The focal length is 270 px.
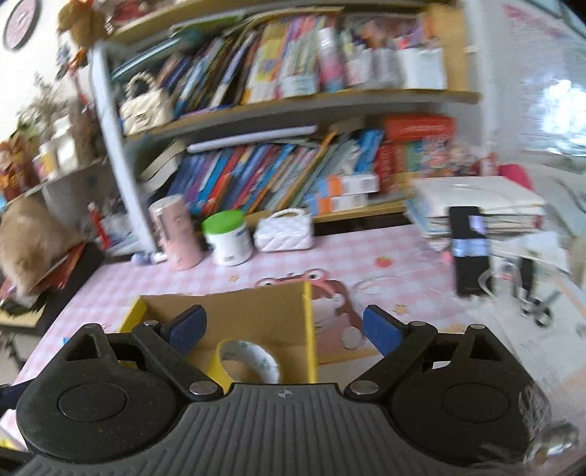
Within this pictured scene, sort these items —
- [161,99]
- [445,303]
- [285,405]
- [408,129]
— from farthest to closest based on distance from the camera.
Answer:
1. [408,129]
2. [161,99]
3. [445,303]
4. [285,405]

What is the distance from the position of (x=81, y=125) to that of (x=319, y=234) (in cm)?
72.8

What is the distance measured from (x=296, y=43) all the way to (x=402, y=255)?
54.9cm

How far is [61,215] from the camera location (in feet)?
2.477

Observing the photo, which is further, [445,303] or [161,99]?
[161,99]

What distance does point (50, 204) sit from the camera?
703mm

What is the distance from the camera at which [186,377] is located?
0.060 m

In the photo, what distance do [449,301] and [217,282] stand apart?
1.489 feet

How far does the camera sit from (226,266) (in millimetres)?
607

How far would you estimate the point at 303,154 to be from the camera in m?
0.666

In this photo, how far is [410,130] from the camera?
634 mm

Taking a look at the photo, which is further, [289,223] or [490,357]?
[289,223]

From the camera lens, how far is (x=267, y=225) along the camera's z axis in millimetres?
626

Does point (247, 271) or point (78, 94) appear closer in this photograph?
point (247, 271)

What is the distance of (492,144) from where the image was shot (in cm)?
52.5

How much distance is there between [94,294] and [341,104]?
811 mm

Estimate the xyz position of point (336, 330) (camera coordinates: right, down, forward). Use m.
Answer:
(0.083, 0.133, 0.402)

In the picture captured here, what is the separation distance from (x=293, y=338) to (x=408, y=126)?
2.004ft

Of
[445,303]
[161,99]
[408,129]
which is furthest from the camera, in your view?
[408,129]

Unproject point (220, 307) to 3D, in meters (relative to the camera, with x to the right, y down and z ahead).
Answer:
(-0.082, 0.084, 0.350)

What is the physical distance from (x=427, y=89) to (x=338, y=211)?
1.250 ft

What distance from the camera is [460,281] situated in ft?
1.247

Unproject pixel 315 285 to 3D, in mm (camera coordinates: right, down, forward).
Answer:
(63, 78, 508)
